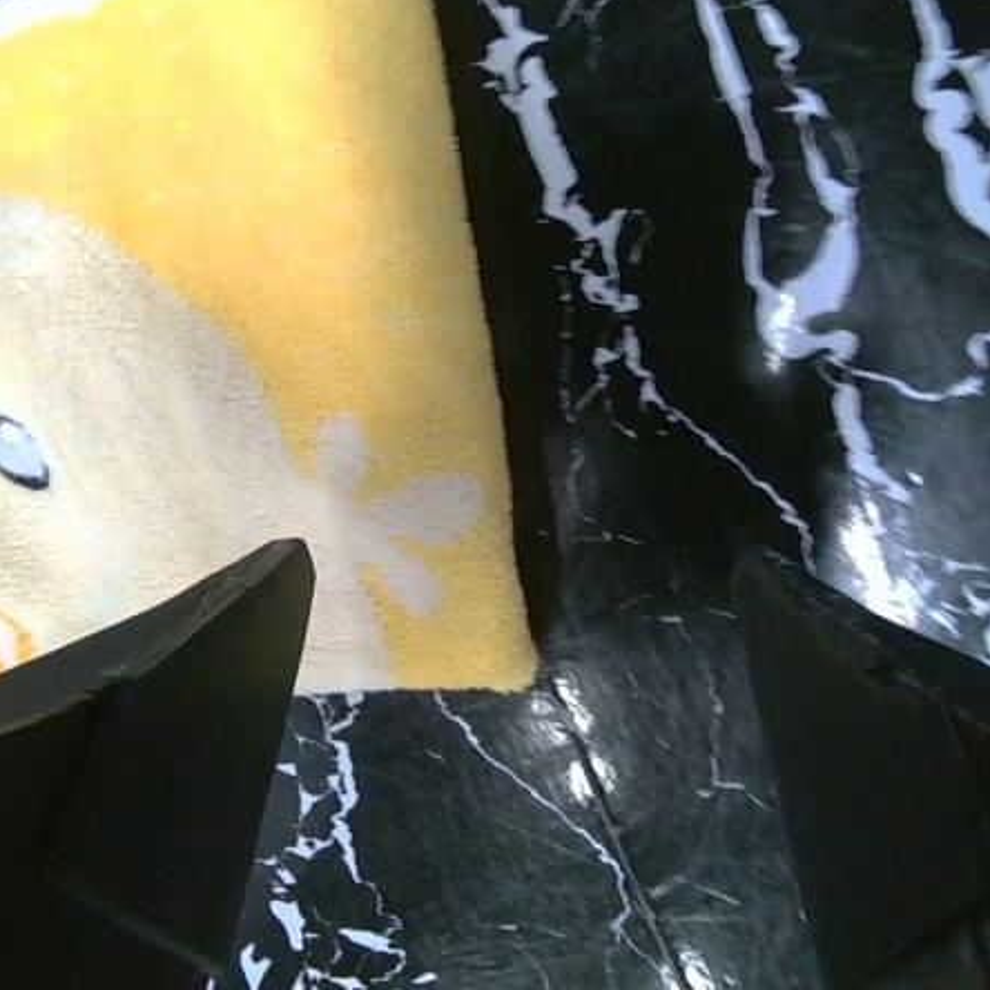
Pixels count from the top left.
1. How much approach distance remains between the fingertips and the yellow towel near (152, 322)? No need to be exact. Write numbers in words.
Two inches
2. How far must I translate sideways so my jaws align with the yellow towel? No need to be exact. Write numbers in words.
Three inches to the left
